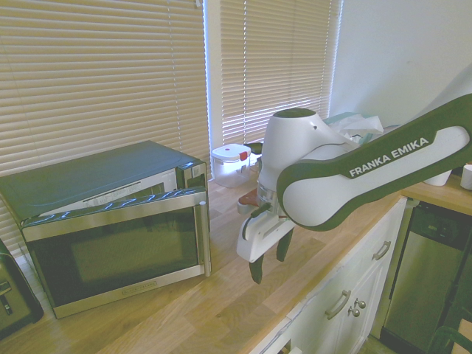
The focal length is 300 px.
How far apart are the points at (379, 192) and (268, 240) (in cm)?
24.4
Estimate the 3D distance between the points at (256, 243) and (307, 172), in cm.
18.3
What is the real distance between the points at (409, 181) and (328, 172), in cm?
8.3
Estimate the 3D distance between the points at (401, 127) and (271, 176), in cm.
21.5
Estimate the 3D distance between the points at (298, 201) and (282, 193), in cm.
3.1
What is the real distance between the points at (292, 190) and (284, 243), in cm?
28.6
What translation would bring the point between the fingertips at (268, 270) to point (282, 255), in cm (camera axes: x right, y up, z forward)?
3.4, 2.8, 1.4
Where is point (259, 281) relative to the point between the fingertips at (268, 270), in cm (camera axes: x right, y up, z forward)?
-2.1, -0.8, -4.4
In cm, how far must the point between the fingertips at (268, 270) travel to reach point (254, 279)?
4.9
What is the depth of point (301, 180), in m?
0.365
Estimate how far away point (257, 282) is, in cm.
59.0
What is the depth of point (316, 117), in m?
0.444
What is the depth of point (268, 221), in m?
0.501
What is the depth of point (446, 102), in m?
0.293
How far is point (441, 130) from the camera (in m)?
0.286
